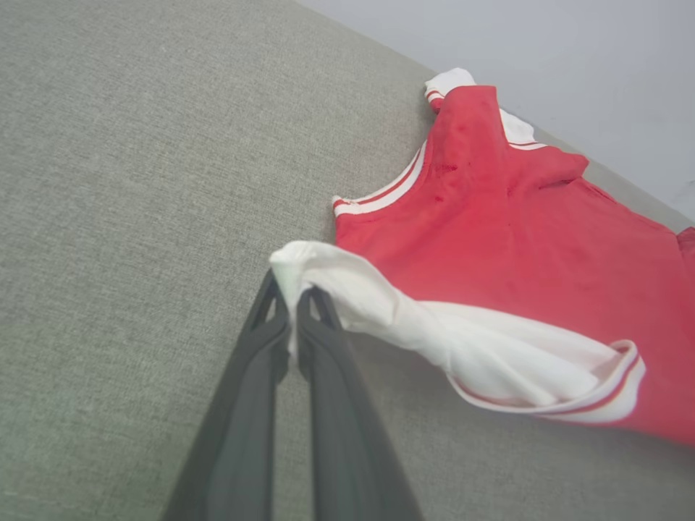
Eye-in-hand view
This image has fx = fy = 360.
Q: How far away from the viewer does the surface at column 156, row 244 sit?
Options: 9.2 inches | 13.9 inches | 6.1 inches
A: 6.1 inches
Q: Distance of the surface at column 216, row 58 from the lens?
Options: 9.6 inches | 4.9 inches
A: 9.6 inches
Q: which is deeper the surface at column 641, row 30 or the surface at column 140, row 451
Options: the surface at column 140, row 451 | the surface at column 641, row 30
A: the surface at column 641, row 30
